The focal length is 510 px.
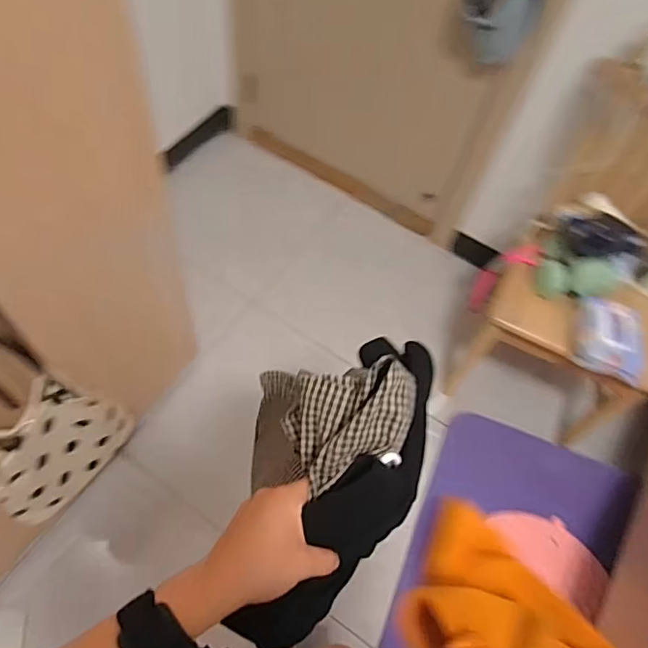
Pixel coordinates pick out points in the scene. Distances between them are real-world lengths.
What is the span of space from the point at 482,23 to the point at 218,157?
2.940 feet

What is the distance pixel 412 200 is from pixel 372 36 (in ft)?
1.62

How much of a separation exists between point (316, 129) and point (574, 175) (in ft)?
2.77

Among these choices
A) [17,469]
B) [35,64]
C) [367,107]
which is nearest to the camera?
[35,64]

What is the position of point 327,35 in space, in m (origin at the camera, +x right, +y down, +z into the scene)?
(0.008, -0.847, 1.532)

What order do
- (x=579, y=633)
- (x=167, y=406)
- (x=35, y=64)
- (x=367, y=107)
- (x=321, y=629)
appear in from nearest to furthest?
(x=579, y=633) → (x=35, y=64) → (x=321, y=629) → (x=167, y=406) → (x=367, y=107)

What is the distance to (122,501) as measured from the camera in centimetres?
135.7

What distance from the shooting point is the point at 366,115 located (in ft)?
5.35

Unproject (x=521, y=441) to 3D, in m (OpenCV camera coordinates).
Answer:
(0.529, 0.318, 1.414)

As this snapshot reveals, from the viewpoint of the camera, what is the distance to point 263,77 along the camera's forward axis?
1.72 m

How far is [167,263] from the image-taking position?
1.13m

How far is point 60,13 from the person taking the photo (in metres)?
0.68

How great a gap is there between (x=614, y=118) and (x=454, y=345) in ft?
2.31

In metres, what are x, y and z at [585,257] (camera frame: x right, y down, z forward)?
(0.582, -0.148, 1.186)

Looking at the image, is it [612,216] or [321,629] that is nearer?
[321,629]

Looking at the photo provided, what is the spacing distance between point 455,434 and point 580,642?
1096 mm

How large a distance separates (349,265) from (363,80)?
54.9cm

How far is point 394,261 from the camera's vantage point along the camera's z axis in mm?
1637

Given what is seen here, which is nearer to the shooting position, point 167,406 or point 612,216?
point 612,216

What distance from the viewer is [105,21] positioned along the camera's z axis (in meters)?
0.73

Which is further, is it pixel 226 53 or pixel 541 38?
pixel 226 53

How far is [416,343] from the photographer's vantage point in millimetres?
716

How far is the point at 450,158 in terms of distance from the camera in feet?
4.98
